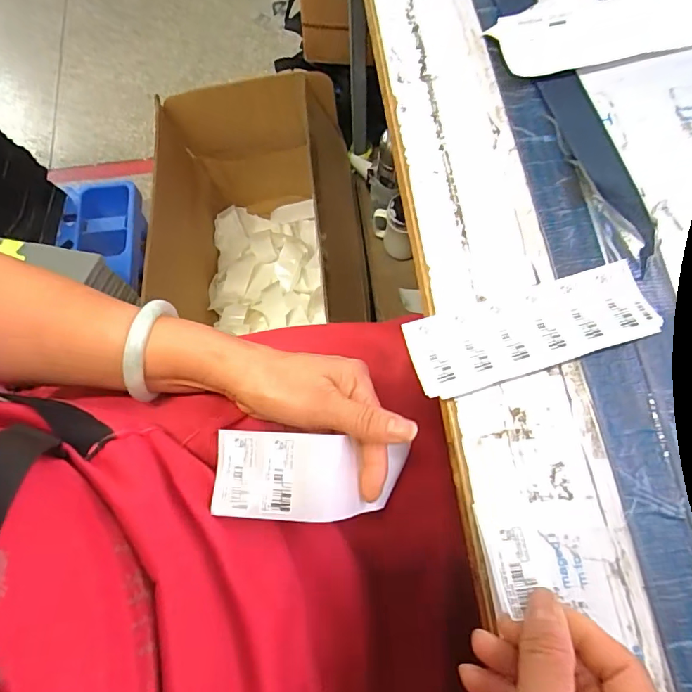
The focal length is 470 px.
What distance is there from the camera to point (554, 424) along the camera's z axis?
300 millimetres

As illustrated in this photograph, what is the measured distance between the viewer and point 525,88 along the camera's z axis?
386mm

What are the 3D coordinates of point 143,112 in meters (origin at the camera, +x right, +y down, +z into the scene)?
(-0.586, -0.675, 1.347)

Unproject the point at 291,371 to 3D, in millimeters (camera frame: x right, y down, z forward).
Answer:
(-34, 16, 292)

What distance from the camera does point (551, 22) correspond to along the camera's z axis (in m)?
0.394

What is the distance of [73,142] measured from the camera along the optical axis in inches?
51.60

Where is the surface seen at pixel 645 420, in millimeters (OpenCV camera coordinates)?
(192, 48, 298)

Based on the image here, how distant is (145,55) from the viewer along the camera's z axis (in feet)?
4.609

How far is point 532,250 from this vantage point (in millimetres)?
339

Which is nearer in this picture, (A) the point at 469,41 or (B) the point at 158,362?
(B) the point at 158,362

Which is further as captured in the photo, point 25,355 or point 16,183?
point 16,183

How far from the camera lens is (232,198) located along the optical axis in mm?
1152

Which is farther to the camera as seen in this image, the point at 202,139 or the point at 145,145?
the point at 145,145

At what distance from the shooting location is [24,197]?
3.112ft

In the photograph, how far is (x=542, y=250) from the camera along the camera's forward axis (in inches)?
13.37

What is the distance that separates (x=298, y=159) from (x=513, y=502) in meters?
0.942

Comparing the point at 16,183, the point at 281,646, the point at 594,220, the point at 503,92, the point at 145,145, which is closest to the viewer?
the point at 281,646

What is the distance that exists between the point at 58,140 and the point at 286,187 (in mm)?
712

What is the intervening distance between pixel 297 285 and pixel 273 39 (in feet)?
2.705

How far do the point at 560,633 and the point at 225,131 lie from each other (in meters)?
1.009

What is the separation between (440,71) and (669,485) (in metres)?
0.362

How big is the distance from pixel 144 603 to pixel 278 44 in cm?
155.4

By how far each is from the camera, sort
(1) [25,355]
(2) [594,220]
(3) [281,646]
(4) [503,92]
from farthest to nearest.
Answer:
1. (4) [503,92]
2. (2) [594,220]
3. (1) [25,355]
4. (3) [281,646]
